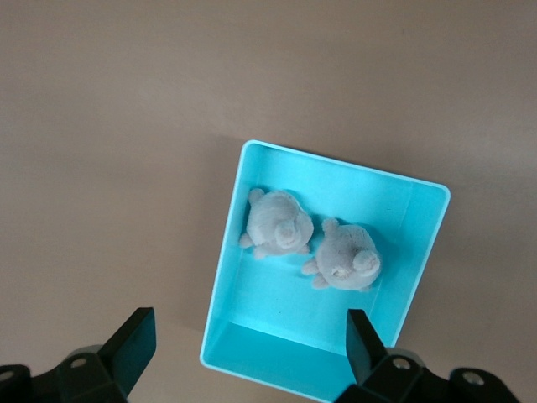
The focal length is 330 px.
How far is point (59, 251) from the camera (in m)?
0.56
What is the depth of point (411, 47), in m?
0.42
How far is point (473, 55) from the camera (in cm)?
41.5
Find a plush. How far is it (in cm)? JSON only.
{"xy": [278, 227], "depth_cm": 40.9}
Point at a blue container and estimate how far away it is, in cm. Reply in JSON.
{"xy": [274, 329], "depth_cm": 53.7}
